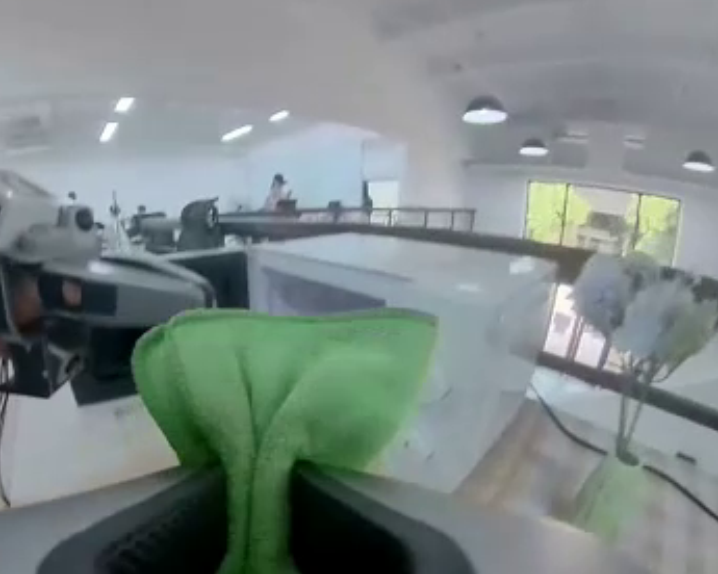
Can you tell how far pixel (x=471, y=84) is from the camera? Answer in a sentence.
The depth of pixel (x=471, y=84) is 15.0 feet.
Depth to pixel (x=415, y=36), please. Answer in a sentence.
In camera coordinates, pixel (x=415, y=36) has a depth of 12.0 feet.
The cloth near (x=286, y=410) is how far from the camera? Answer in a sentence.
Seen from the camera, the cloth near (x=286, y=410) lies at a depth of 0.3 feet.
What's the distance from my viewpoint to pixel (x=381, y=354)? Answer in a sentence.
The distance between the lens and pixel (x=381, y=354) is 0.4 feet.
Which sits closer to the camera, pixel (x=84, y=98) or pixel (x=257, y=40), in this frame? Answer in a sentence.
Out of pixel (x=84, y=98) and pixel (x=257, y=40), closest to the camera is pixel (x=84, y=98).
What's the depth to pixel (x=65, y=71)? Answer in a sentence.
From the lens, pixel (x=65, y=71) is about 5.1 feet away.
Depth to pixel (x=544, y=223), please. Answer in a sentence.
The image puts pixel (x=544, y=223) at a depth of 20.5 feet.
